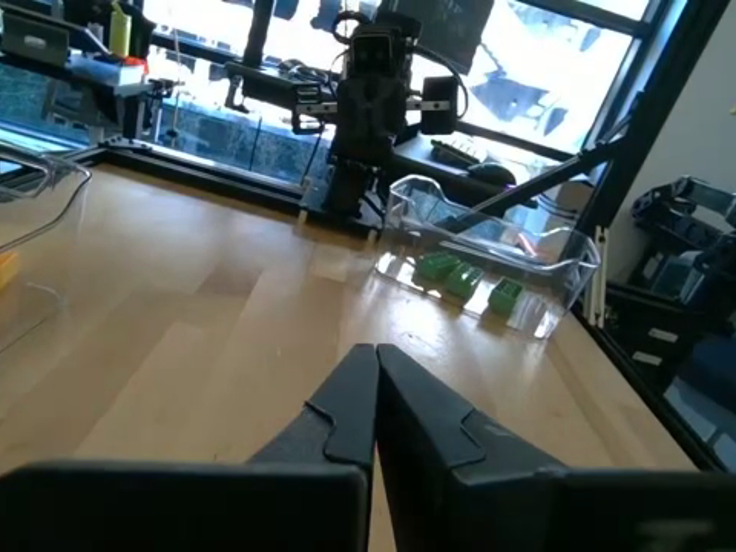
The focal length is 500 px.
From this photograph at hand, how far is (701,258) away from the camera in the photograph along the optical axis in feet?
2.732

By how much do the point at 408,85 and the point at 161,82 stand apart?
1923 mm

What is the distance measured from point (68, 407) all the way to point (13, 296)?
0.450 ft

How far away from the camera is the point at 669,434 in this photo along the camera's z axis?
0.498 m

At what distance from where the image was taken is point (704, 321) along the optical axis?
2.739 ft

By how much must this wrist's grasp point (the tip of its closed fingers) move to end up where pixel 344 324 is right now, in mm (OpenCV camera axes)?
(-26, 27, 377)

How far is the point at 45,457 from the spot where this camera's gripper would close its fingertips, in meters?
0.236

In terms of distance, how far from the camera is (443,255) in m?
0.618

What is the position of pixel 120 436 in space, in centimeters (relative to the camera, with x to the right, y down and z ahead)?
(-14.5, 9.4, 27.8)

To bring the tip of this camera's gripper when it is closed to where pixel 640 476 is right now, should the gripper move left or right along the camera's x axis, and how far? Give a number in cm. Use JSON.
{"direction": "right", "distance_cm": 1.8}

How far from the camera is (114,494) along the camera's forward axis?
33 mm

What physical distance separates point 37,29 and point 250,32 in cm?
107.3

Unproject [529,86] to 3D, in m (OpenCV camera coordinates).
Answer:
(1.062, -1.255, 3.371)

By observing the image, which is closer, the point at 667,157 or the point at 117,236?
the point at 117,236

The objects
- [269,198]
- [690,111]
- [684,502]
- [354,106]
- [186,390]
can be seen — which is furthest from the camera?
[690,111]

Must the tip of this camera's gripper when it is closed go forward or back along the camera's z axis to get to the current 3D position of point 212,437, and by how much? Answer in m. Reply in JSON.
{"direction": "forward", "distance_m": 0.191}

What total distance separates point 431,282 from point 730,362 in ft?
5.200

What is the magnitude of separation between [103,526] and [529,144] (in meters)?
3.753

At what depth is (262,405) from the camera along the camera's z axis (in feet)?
1.124

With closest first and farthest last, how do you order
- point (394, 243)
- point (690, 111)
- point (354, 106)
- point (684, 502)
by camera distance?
1. point (684, 502)
2. point (354, 106)
3. point (394, 243)
4. point (690, 111)

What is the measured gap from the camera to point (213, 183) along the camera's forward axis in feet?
2.383

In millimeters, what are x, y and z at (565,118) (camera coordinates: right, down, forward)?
(1325, -1065, 3464)

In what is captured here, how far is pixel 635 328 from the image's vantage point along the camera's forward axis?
2.654 ft

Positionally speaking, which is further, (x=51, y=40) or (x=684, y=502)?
(x=51, y=40)

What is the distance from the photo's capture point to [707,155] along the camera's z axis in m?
3.025

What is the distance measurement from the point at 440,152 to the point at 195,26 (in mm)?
2510
